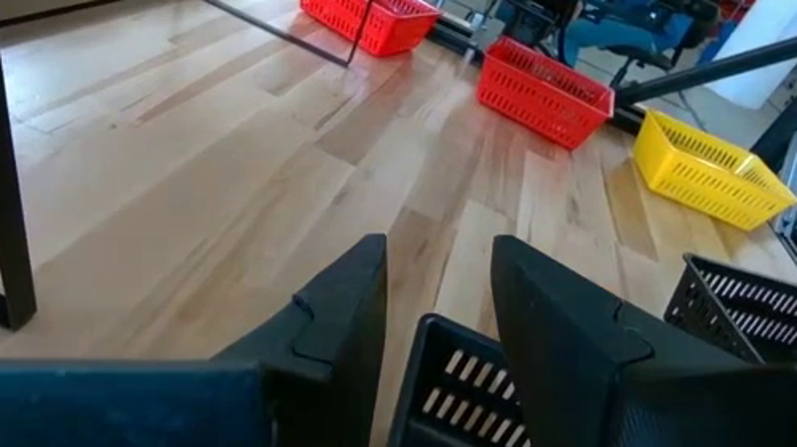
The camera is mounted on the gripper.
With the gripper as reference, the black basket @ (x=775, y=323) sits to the right.
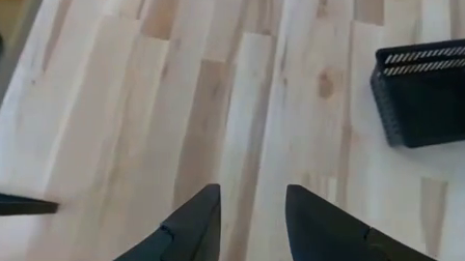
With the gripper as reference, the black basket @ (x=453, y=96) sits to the right.
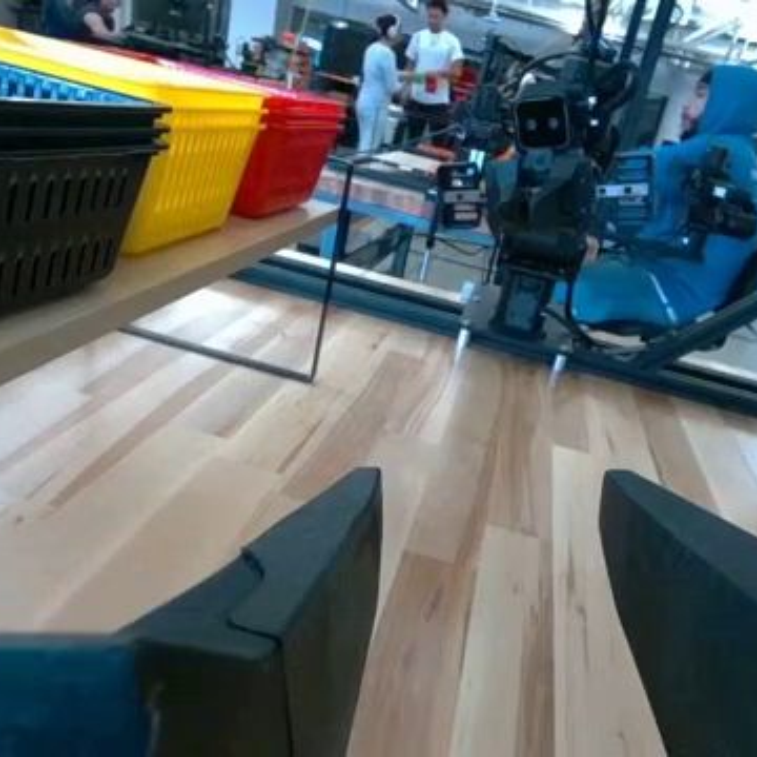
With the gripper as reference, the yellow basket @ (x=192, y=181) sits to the left.
